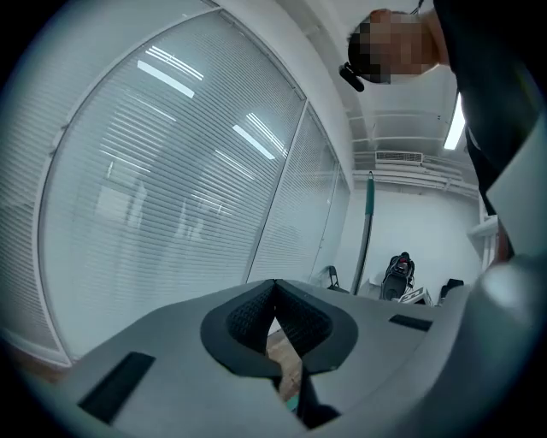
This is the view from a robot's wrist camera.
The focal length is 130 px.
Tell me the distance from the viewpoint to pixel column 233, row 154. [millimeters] approx. 579 millimeters
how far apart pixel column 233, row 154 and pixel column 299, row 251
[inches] approx. 39.8 inches
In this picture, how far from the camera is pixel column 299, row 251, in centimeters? approx. 122.1 centimeters
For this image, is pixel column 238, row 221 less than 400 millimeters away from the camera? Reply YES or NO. NO
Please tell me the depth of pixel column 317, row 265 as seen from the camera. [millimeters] approx. 1674 millimeters
